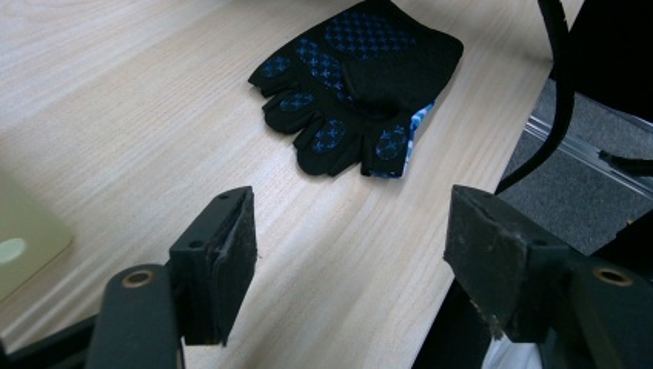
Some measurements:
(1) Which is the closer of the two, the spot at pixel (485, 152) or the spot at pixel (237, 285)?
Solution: the spot at pixel (237, 285)
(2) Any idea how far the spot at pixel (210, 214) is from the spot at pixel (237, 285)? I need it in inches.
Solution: approximately 0.7 inches
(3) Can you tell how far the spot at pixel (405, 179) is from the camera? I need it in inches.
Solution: approximately 6.4 inches
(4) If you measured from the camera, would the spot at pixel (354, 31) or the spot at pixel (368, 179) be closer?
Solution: the spot at pixel (368, 179)
